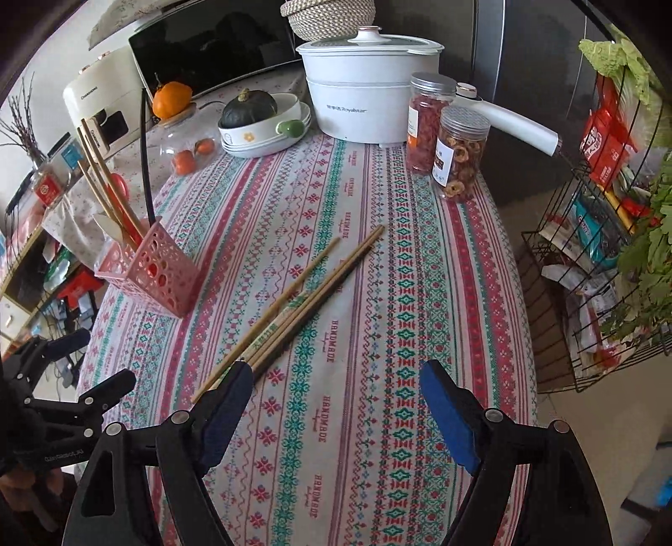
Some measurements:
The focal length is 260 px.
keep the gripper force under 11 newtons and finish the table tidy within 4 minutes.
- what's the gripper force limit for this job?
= 11 newtons
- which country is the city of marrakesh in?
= marrakesh is in morocco.
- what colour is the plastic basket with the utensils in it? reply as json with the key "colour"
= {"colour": "pink"}
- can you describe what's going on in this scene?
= a table with a patterned cloth holds a few long sticks, a basket of utensils, two clear jars, a big lidded pot and some produce. black gripper arms reach in from the bottom, and a wire rack with greens and packets stands on the right.
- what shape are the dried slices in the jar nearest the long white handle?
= rings with holes in the middle
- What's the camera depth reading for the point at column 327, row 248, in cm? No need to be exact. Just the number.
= 28
